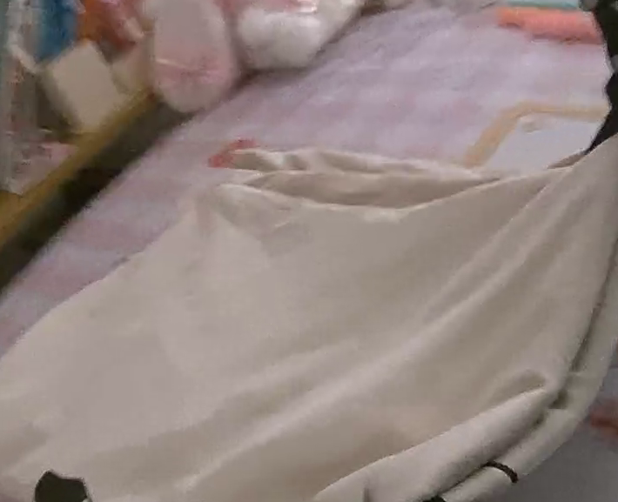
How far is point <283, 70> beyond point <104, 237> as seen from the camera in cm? Compared with point <104, 237>, point <283, 70> is farther from the lens by 11.2 cm.
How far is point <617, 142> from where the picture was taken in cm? By my estimate, point <617, 142> is 23.5 cm from the camera.
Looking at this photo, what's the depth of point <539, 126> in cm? From the viewpoint of this photo, point <539, 126> is 37.4 cm away.
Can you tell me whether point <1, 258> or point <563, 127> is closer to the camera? When point <1, 258> and point <563, 127> are compared by distance to the camera, the closer is point <563, 127>.
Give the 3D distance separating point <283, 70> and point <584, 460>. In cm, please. Point <283, 70> and point <584, 460> sit about 47.7 cm from each other.
